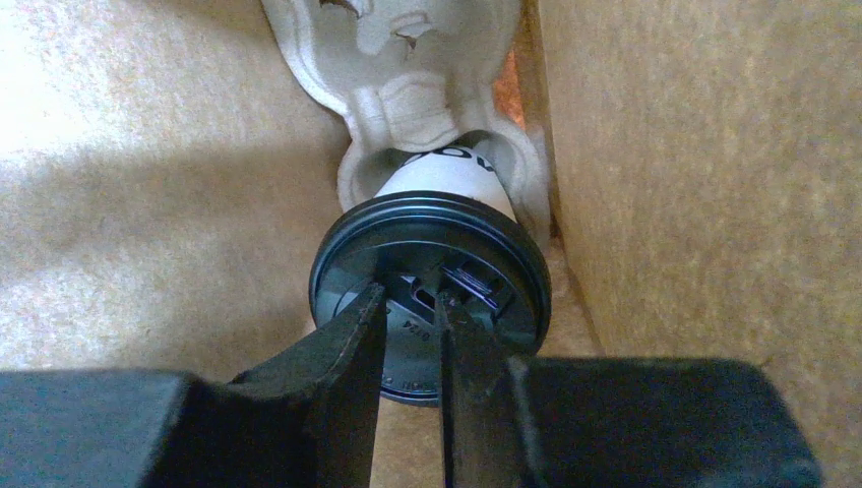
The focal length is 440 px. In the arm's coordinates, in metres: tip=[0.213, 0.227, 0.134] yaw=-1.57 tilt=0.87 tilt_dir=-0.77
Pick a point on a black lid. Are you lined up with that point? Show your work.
Black lid: pixel (488, 254)
Going straight down, the gripper lands at: (409, 294)
Offset right in the image ≈ 0.021 m
Offset up in the image ≈ 0.013 m
Image right, in the arm's axes = (cos(yaw), sin(yaw)) = (cos(-1.57), sin(-1.57)) = (0.001, -1.000)
Image up, in the arm's axes = (-sin(yaw), cos(yaw)) = (1.000, 0.001)
Move = offset right × image right + offset up × image up = 0.021 × (0.001, -1.000) + 0.013 × (1.000, 0.001) = (0.013, -0.021) m
Goal = tip + move = (0.213, 0.227) + (0.013, -0.021) = (0.226, 0.206) m
Distance to move = √(0.013² + (-0.021)²) = 0.025 m
Lined up (within 0.02 m)? 0.025 ≥ 0.02, so no
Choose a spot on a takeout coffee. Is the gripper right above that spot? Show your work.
Takeout coffee: pixel (437, 178)
Going straight down, the gripper lands at: (409, 294)
Offset right in the image ≈ 0.036 m
Offset up in the image ≈ 0.032 m
Image right, in the arm's axes = (cos(yaw), sin(yaw)) = (cos(-1.57), sin(-1.57)) = (0.001, -1.000)
Image up, in the arm's axes = (-sin(yaw), cos(yaw)) = (1.000, 0.001)
Move = offset right × image right + offset up × image up = 0.036 × (0.001, -1.000) + 0.032 × (1.000, 0.001) = (0.032, -0.036) m
Goal = tip + move = (0.213, 0.227) + (0.032, -0.036) = (0.245, 0.191) m
Distance to move = √(0.032² + (-0.036)²) = 0.048 m
Lined up (within 0.02 m)? 0.048 ≥ 0.02, so no
